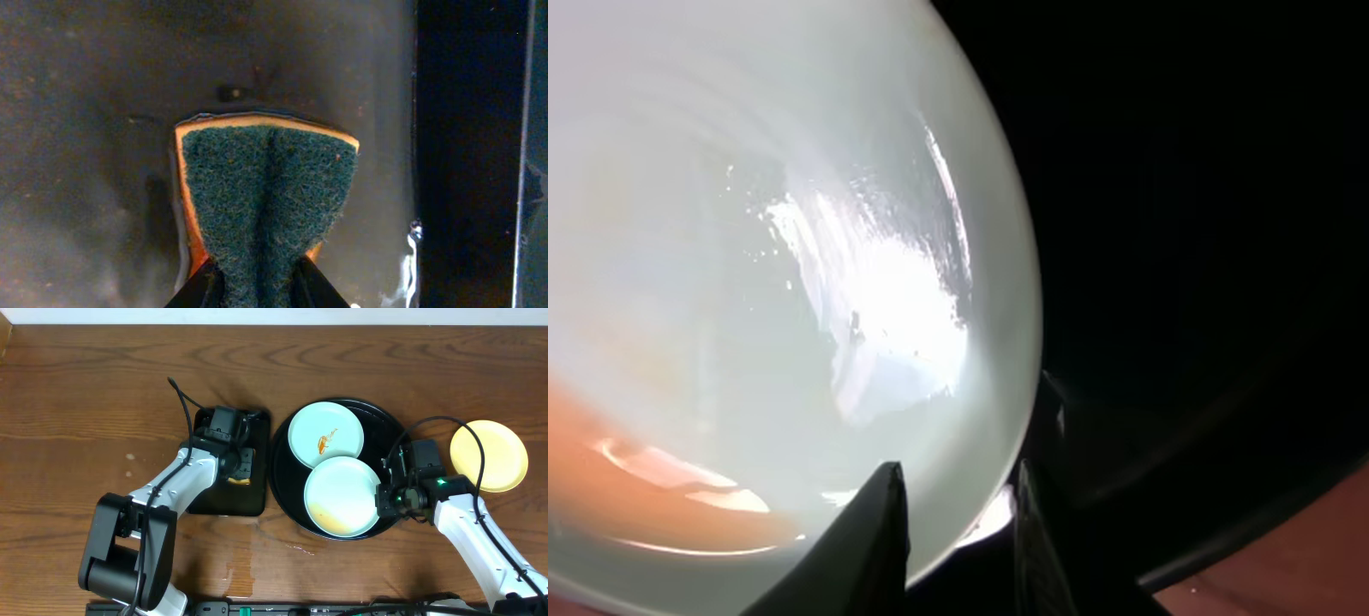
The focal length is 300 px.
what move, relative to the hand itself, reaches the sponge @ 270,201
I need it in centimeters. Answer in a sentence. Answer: From the current fingertip position, the sponge @ 270,201 is reached by moving 0.4 centimeters right, 2.4 centimeters up and 0.3 centimeters forward.
